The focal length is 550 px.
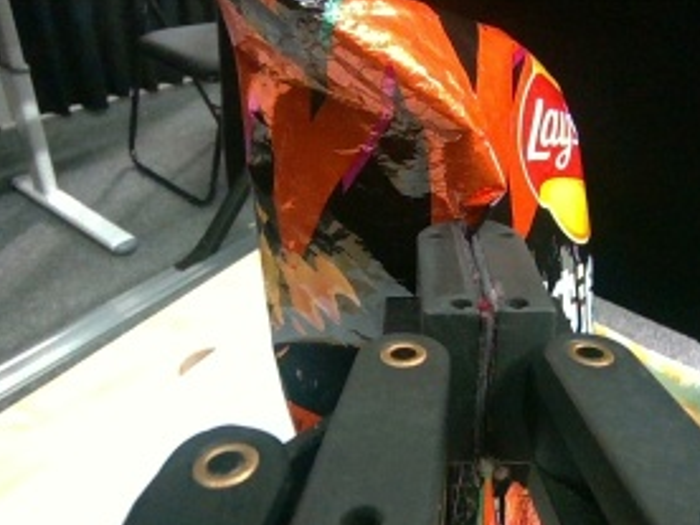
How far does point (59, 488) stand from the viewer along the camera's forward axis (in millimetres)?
368

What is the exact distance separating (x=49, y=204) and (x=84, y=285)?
1.186 ft

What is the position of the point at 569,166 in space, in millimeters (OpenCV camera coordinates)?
(57, -25, 137)

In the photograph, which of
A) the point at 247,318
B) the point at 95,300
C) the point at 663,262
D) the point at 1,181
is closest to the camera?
the point at 247,318

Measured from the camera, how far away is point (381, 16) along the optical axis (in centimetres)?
9.9

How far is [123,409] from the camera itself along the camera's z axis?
0.434 metres

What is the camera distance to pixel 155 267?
1.535m

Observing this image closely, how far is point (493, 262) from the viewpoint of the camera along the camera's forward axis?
0.091 meters

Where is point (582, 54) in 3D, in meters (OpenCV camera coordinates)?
(0.494, -0.443, 1.110)

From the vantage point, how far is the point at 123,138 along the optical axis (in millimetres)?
2095

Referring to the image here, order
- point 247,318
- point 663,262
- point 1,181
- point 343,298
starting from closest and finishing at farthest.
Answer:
point 343,298
point 247,318
point 663,262
point 1,181

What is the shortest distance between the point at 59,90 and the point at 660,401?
2440 mm

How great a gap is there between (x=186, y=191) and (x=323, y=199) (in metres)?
1.809

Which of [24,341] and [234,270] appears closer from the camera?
[234,270]

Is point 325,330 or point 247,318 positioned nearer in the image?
point 325,330

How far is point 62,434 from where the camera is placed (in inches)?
16.57

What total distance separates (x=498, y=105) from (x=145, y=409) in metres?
0.377

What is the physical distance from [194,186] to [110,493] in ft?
5.209

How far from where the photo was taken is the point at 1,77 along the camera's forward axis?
150.8 centimetres

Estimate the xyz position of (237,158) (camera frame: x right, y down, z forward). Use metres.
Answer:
(-0.305, -0.288, 1.558)

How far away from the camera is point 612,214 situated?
1.223 m

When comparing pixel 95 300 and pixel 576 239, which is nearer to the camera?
pixel 576 239

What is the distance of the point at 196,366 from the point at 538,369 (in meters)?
0.413
